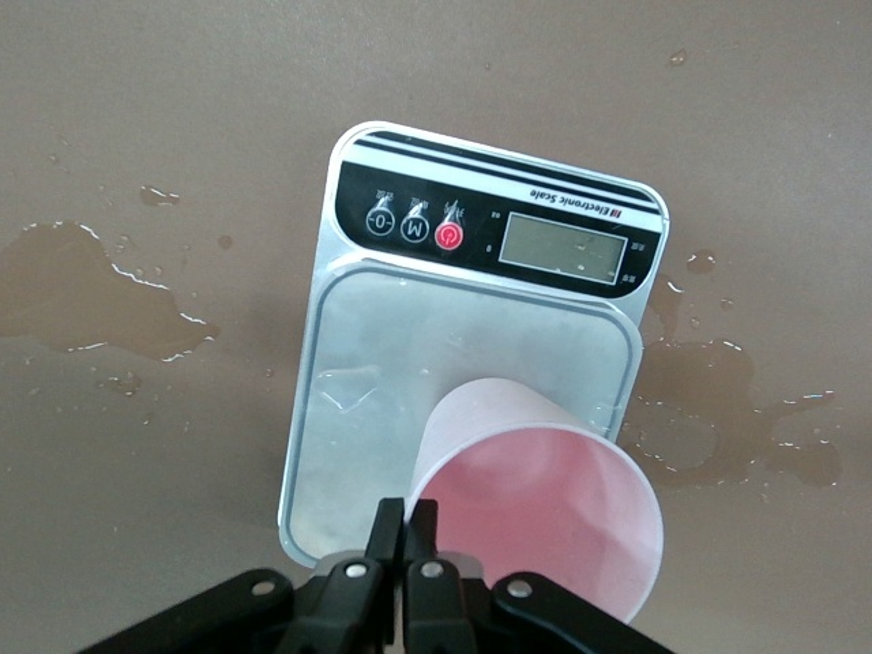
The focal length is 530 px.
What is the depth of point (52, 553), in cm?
27.1
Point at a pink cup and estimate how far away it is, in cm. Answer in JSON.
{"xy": [537, 493], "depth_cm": 21.5}
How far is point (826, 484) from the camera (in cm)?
30.4
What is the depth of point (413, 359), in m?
0.224
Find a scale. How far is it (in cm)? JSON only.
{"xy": [473, 262], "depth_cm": 22.5}
